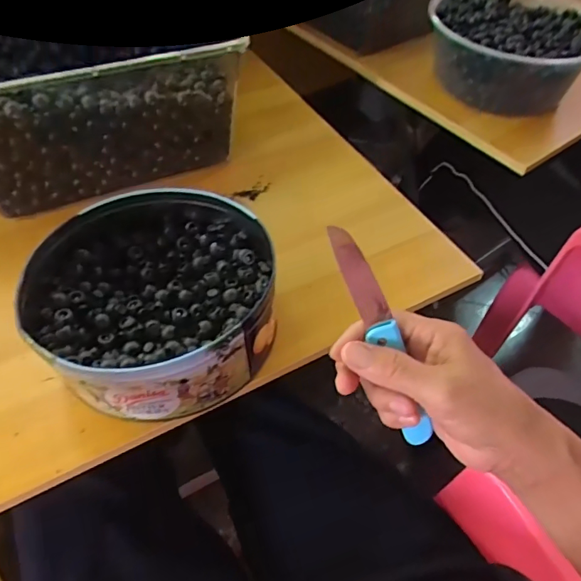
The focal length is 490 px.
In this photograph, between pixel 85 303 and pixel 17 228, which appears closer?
pixel 85 303

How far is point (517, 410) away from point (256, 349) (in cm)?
20.2

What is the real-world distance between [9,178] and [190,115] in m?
0.183

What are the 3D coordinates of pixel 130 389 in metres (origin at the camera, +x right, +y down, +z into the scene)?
(-0.112, 0.070, 0.352)

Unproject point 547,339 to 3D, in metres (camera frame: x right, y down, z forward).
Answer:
(0.587, 0.111, 1.094)

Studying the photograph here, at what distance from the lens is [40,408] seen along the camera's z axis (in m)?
0.396

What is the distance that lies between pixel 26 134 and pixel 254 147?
0.802ft

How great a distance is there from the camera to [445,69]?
2.298 feet

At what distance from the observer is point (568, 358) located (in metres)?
1.043

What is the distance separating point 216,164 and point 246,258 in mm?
201

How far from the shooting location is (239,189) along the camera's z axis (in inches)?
22.59

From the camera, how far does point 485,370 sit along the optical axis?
28.9 cm

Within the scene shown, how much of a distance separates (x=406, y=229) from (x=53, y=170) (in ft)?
1.173

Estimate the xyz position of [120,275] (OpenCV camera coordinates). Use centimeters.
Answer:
(-15.2, -1.3, 45.5)

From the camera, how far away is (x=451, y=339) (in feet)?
0.986

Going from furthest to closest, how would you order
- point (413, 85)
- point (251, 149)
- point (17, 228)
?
1. point (413, 85)
2. point (251, 149)
3. point (17, 228)

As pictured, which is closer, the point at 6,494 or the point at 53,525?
the point at 6,494

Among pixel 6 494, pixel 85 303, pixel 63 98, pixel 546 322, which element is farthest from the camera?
pixel 546 322

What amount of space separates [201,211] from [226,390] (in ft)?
0.606

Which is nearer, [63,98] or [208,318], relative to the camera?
[208,318]

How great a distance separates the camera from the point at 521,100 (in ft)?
2.207

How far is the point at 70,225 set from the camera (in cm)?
42.6

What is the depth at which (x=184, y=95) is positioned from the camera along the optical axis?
1.683ft
